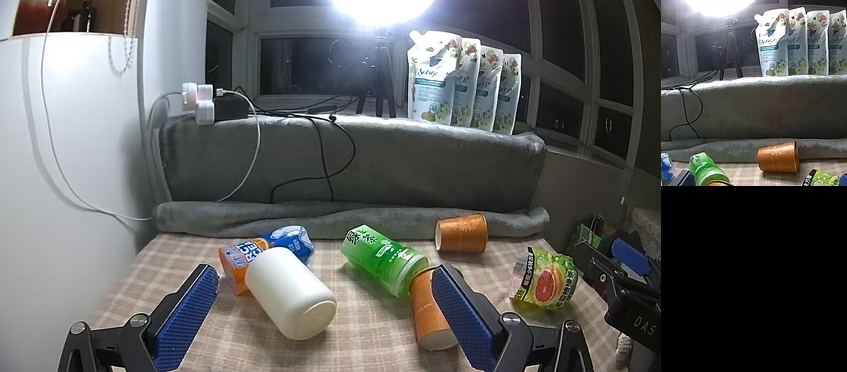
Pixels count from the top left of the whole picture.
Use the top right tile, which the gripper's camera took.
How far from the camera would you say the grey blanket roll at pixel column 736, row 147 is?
Around 416 mm

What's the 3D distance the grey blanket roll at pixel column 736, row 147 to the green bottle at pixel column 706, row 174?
Around 145 mm

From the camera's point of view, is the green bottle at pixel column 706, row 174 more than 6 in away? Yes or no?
Yes

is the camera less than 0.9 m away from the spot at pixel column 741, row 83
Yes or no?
Yes

